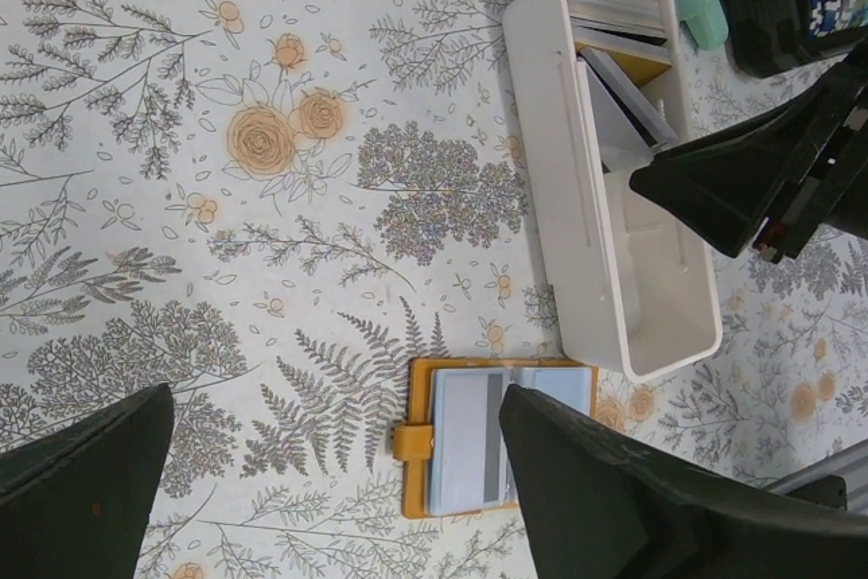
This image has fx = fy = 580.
forward reach from the gripper tips to the white tray at x=666, y=310 (inches) = 7.8
left or right from the fingertips to the white tray at x=666, y=310 = right
